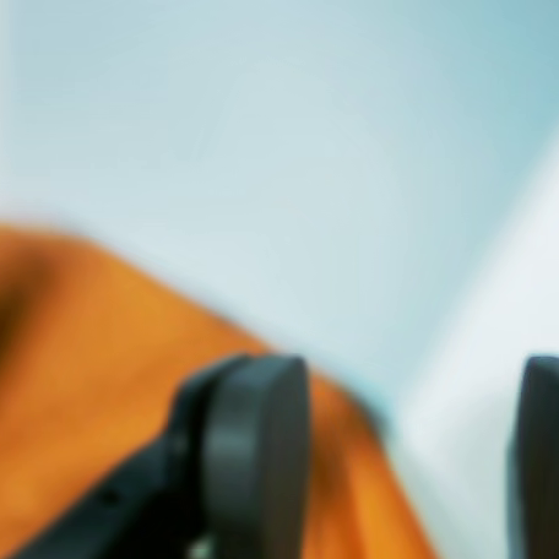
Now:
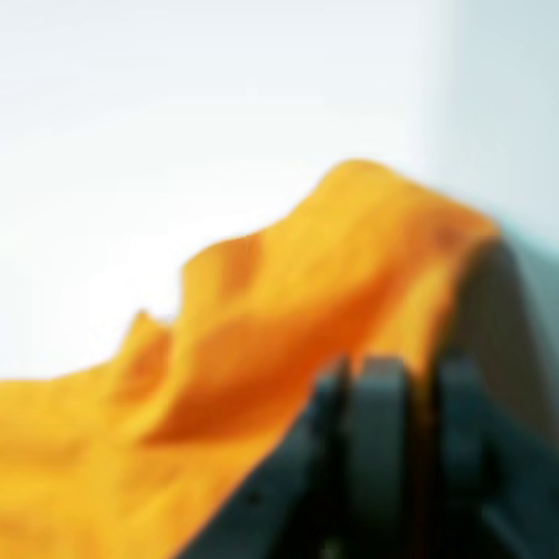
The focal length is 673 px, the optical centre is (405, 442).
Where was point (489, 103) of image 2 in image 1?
[83, 189]
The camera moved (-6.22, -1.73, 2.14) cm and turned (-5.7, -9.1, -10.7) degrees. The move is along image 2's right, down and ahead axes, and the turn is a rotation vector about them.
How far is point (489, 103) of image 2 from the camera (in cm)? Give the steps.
Same point in image 1: (83, 189)
Lens distortion: small
Without the rotation = (83, 189) rotated by (5.7, 9.1, 10.7) degrees = (251, 80)
Shift in x = 251 - 489 = -238 px
Pixels from centre = 251 - 405 = -154 px
Depth = (focal length × move right - pixels from centre × move ahead) / shift = (673 × (-6.22) - (-154) × 2.14) / (-238) = (-4186.06 - (-329.56)) / (-238) = -3856.5 / (-238) = 16.2 cm
